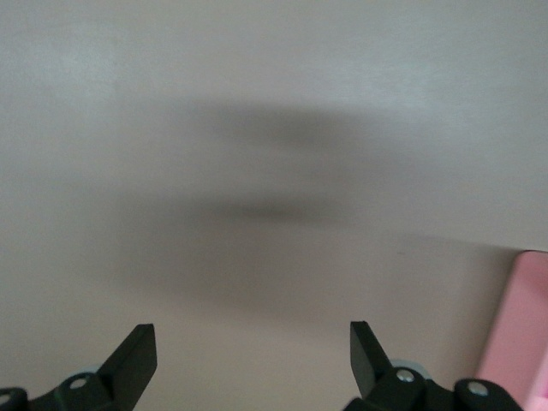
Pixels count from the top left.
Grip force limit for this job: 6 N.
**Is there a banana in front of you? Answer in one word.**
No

**How far are the tips of the gripper jaws from the spot located at (523, 330)?**
around 29.6 cm

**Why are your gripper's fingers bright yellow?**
My gripper's fingers aren't bright yellow; they're black.

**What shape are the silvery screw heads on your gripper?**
The silvery screw heads are round.

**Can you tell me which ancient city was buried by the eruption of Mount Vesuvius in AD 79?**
Pompeii was buried by the eruption of Mount Vesuvius in AD 79, along with nearby towns such as Herculaneum.

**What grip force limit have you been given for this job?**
The grip force limit for this job is 6 N.

